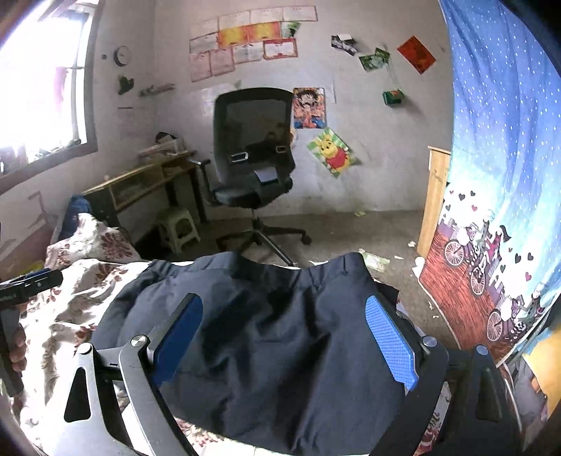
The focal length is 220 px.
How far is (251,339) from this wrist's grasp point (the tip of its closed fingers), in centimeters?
15.9

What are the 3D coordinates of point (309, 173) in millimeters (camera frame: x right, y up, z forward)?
(238, 552, 1825)

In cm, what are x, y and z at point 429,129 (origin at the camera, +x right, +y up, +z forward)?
(138.8, 100.6, 149.2)

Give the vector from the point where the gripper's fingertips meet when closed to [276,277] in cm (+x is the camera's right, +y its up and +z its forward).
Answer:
(-1.0, -2.8, 20.8)

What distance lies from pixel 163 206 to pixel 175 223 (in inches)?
18.89

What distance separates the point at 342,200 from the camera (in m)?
1.916

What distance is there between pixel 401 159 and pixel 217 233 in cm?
179.2

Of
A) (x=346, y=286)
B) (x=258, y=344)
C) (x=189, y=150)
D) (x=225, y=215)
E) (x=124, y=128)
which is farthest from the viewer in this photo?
(x=225, y=215)

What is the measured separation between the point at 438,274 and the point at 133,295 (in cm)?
103.3

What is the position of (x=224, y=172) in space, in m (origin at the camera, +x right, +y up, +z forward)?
(-0.274, 0.306, 0.962)

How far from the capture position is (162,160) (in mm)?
1270

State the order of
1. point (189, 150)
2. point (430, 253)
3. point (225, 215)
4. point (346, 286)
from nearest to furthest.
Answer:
point (346, 286), point (430, 253), point (189, 150), point (225, 215)

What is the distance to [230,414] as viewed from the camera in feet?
0.576

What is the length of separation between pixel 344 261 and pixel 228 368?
236 mm

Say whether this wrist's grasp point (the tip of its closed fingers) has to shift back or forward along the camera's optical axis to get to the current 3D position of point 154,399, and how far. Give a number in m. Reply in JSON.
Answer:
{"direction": "back", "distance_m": 0.086}

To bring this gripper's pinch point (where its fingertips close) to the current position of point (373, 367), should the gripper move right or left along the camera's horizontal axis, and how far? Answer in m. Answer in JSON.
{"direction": "right", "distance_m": 0.100}

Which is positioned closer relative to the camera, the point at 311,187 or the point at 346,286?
the point at 346,286

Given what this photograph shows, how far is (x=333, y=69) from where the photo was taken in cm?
136.3

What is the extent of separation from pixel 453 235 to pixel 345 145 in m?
1.301

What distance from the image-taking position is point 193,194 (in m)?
1.913

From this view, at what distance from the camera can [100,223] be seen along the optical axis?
0.678 m

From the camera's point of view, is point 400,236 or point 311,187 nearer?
point 400,236

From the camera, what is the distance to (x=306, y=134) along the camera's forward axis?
1667mm

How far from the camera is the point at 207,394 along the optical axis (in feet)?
0.621

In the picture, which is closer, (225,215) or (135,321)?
(135,321)

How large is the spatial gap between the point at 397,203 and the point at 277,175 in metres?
1.407

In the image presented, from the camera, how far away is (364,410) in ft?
0.526
